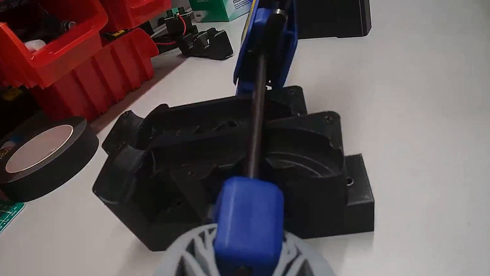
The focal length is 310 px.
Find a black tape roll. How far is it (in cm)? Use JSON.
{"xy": [49, 158], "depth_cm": 27.1}
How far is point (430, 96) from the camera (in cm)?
23.3
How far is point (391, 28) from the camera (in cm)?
36.0
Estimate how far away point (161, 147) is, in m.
0.15
